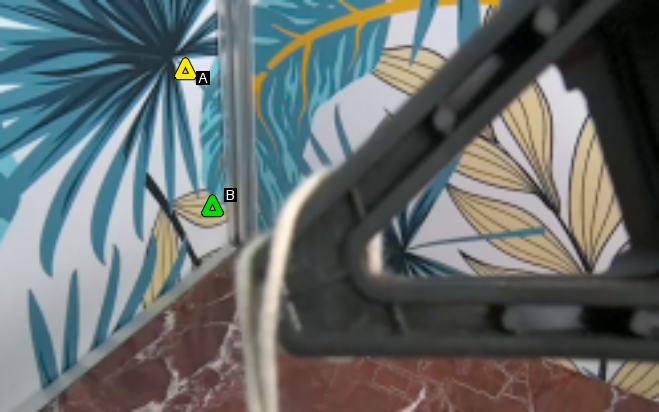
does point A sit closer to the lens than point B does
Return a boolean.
true
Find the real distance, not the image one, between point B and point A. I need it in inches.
7.7
